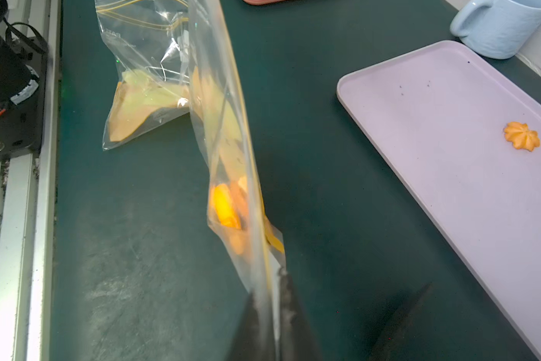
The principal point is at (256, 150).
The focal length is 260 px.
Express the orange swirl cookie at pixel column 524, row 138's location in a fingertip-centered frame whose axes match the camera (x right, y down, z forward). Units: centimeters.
(34.5, -5.9, 25.7)
